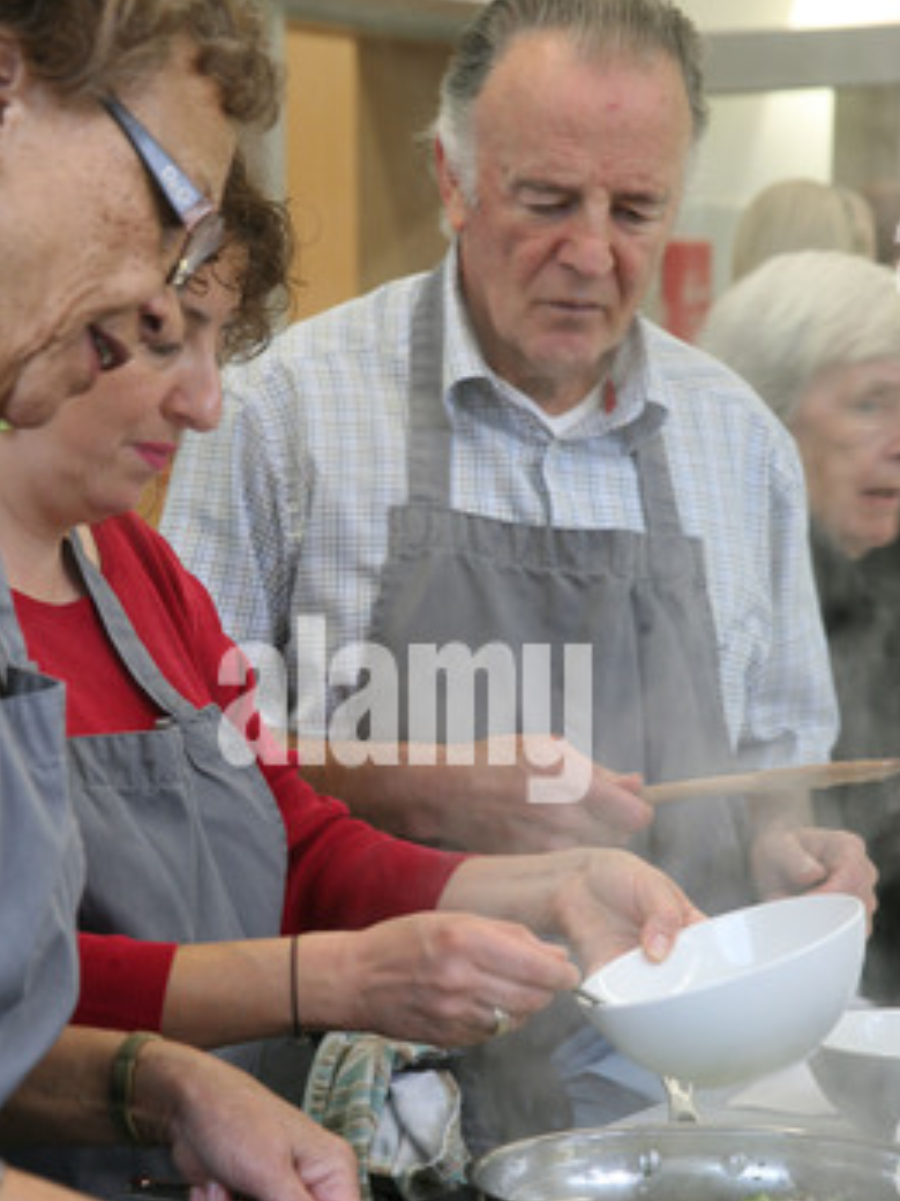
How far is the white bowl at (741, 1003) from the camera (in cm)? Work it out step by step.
Edges: (591, 1021), (866, 917)
Real span ≈ 19.3 cm
Apparent span = sqrt((866 - 591)^2 + (1021 - 917)^2) = 294 px
Focal length ≈ 2140 px
Distance = focal length * real span / apparent span = 2140 * 19.3 / 294 = 140.5 cm
